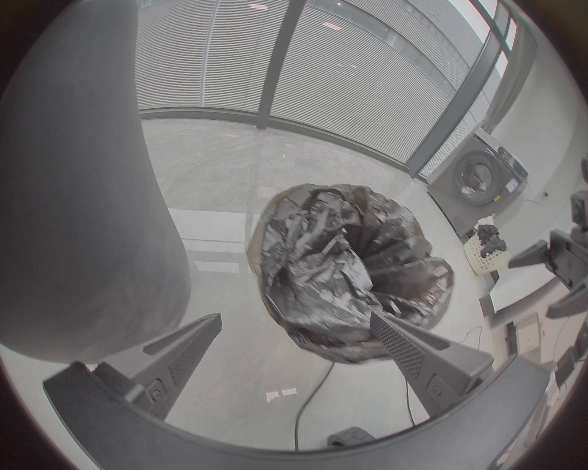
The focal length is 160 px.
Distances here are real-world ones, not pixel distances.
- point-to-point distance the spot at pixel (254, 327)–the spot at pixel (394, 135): 64.9 inches
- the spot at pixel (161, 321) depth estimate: 6.7 inches
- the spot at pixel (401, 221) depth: 7.5 inches
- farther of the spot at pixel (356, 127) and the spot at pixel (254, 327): the spot at pixel (356, 127)
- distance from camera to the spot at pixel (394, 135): 43.4 inches
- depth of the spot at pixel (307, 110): 36.7 inches
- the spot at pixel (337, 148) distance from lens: 41.1 inches
